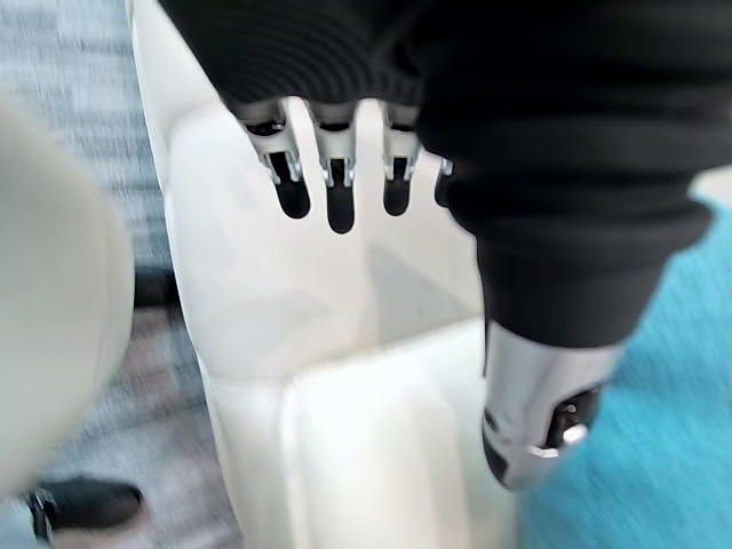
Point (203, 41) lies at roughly 0.06 metres from the camera.
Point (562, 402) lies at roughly 0.07 metres from the camera.
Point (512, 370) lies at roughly 0.07 metres from the camera.
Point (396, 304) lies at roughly 0.28 metres from the camera.
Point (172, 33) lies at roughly 0.26 metres from the camera.
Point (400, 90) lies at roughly 0.07 metres from the camera.
